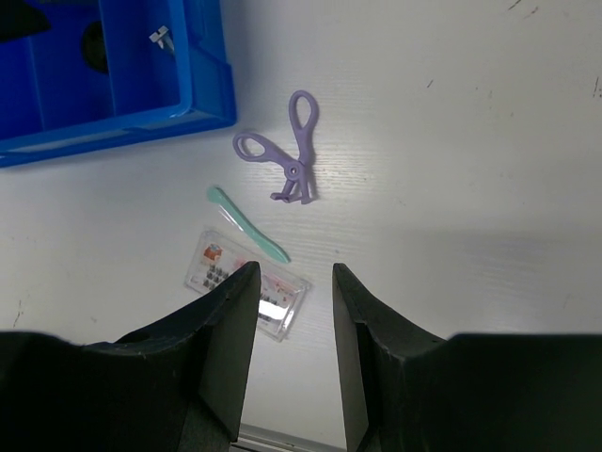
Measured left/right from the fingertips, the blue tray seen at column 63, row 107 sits 0.235 m left.
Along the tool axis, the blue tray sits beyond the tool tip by 0.231 m.
